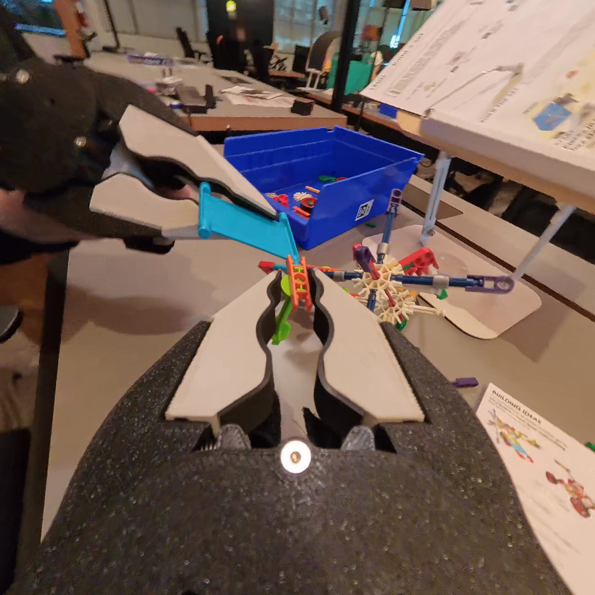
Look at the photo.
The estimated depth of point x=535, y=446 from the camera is 21 cm.
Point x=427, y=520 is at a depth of 4 cm.
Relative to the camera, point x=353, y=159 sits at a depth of 54 cm.
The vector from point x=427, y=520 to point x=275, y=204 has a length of 37 cm.
